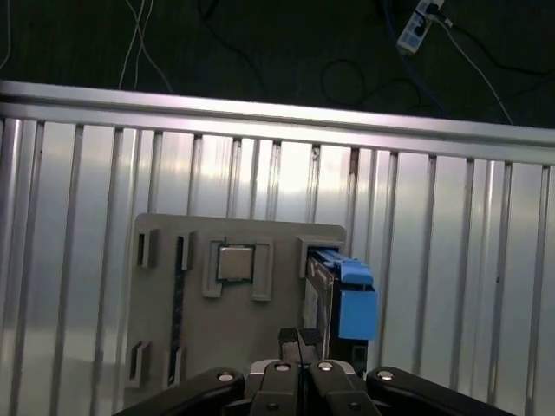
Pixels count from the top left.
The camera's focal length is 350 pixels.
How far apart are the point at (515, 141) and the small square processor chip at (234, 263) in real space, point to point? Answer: 31.2cm
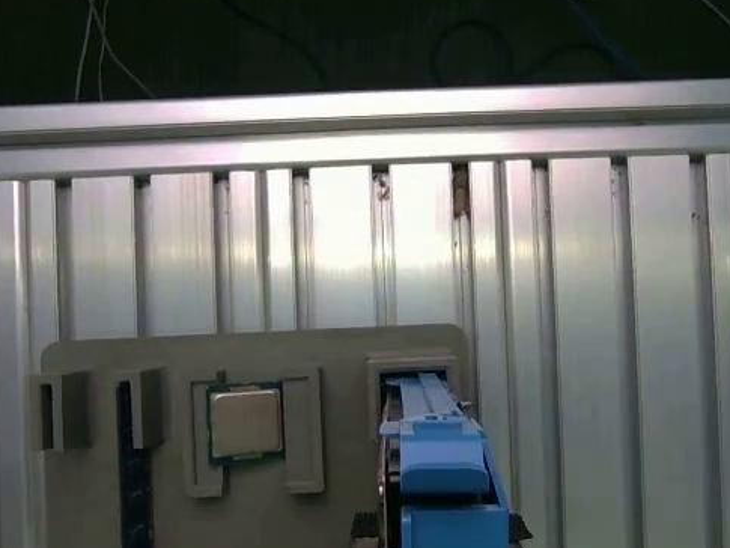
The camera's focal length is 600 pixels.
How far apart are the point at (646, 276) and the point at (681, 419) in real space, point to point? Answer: 7.4cm
